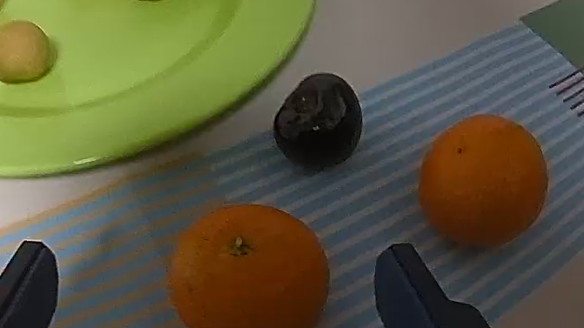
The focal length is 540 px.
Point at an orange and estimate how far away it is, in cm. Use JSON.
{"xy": [248, 272], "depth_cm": 12.1}
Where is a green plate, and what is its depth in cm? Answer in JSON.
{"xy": [142, 72], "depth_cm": 21.2}
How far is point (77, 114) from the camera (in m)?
0.19
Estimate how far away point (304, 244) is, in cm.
12.9
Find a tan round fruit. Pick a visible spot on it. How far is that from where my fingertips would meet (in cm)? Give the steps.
Where the fingertips would meet: pixel (214, 250), depth ≈ 13.1 cm
Tan round fruit: pixel (16, 52), depth ≈ 20.2 cm
Forward = object depth − fingertip depth = 20.2 − 13.1 = 7.1 cm
Right of the fingertips ≈ -7.9 cm
Down from the fingertips ≈ -5.8 cm
Total distance = √(forward² + right² + down²) = √(7.1² + (-7.9)² + (-5.8)²) = 12.1 cm
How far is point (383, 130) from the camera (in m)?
0.19
